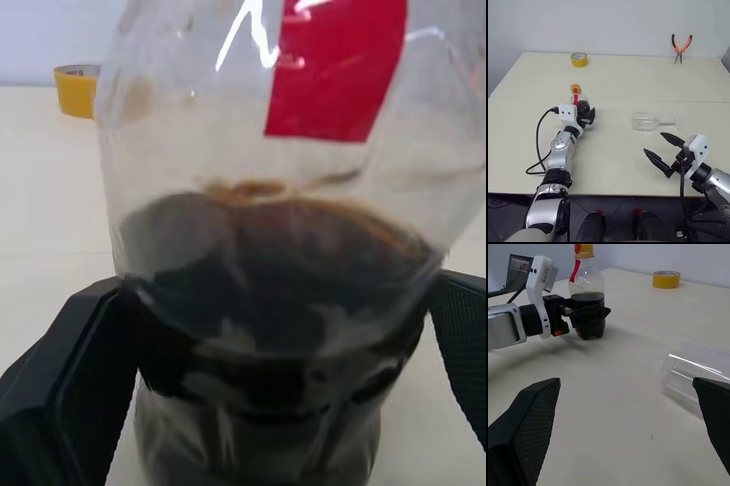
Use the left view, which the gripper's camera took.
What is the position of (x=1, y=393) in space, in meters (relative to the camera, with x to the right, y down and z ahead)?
(-0.036, 0.023, 0.060)

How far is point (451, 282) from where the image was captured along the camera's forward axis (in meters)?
0.086

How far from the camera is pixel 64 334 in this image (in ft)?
0.220

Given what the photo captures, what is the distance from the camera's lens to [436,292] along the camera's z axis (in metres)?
0.091

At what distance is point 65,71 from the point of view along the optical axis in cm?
39.2

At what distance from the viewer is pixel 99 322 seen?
0.231 ft

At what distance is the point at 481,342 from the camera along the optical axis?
7.4 centimetres

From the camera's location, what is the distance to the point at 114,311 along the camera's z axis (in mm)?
76

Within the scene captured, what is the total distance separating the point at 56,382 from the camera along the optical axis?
0.059 m

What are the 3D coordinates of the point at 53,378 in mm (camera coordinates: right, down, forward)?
(-28, 20, 59)

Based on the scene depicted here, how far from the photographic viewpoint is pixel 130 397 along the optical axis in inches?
3.28

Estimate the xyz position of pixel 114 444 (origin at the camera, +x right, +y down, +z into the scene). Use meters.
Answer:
(-0.024, 0.038, 0.074)
